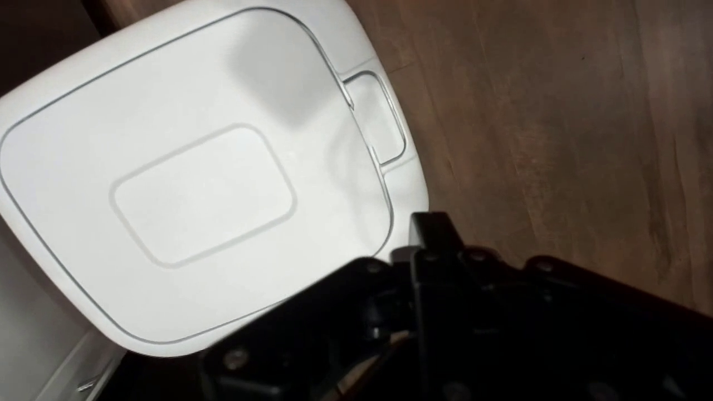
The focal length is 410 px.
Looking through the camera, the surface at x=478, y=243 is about 1.15 metres away.
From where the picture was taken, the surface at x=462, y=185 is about 1.09 metres away.
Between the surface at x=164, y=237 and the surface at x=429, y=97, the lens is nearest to the surface at x=164, y=237.
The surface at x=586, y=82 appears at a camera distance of 1.01 metres.
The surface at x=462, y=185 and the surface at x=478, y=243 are 0.18 metres apart.
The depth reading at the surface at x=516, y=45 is 0.97 metres.
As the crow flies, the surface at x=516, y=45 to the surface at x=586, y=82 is 0.21 metres.
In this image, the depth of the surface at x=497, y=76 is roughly 0.99 metres.
